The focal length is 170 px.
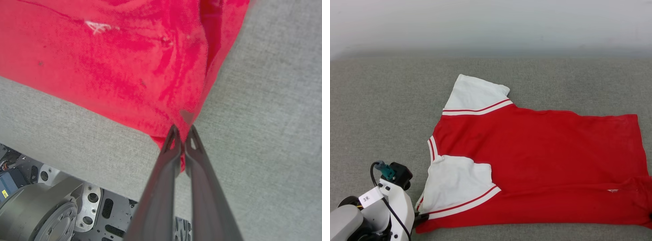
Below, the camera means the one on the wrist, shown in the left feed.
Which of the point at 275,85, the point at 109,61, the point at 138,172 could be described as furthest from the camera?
the point at 138,172

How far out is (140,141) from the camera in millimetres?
143

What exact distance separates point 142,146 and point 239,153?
0.262 ft

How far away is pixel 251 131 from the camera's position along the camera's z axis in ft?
0.38

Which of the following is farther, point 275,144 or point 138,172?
point 138,172

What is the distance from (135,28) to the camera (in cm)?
11.3

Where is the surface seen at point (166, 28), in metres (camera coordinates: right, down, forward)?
(0.003, -0.060, 0.106)

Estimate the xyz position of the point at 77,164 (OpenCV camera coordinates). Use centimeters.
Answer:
(-8.2, 4.4, 17.3)

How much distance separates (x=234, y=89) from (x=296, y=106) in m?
0.05

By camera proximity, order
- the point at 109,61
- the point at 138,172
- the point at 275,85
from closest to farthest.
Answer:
the point at 275,85, the point at 109,61, the point at 138,172

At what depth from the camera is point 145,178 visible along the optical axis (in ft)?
0.50

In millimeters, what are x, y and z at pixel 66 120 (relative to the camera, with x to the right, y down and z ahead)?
(-84, -1, 158)

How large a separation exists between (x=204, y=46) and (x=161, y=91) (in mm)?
42

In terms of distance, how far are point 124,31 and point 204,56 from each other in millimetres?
59

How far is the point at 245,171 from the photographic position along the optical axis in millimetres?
125

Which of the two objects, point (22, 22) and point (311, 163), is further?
point (22, 22)

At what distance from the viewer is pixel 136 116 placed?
5.24 inches

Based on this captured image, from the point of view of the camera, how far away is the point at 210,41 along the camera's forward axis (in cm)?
10.1

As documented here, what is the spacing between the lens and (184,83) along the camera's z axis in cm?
11.0

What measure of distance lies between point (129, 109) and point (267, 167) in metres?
0.12

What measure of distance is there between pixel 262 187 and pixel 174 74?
11.5 centimetres

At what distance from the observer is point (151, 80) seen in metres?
0.12
